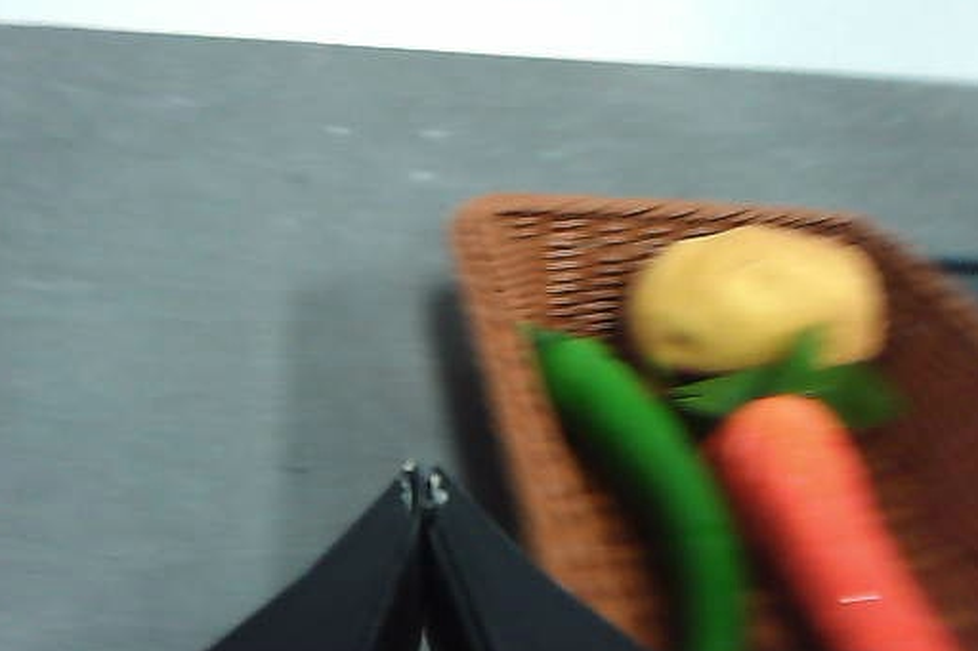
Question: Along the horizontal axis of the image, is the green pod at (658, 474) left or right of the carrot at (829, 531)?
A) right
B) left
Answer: B

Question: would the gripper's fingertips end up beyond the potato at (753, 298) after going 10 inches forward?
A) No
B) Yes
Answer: B

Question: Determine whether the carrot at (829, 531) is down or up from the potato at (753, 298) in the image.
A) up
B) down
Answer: B

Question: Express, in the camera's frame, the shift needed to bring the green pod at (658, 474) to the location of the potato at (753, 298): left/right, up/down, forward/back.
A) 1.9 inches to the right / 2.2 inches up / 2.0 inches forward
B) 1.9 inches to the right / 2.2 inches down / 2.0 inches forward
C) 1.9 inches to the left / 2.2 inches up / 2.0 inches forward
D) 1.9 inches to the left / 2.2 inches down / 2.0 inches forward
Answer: A

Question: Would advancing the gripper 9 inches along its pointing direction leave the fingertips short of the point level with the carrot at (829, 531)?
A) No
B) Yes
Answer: A

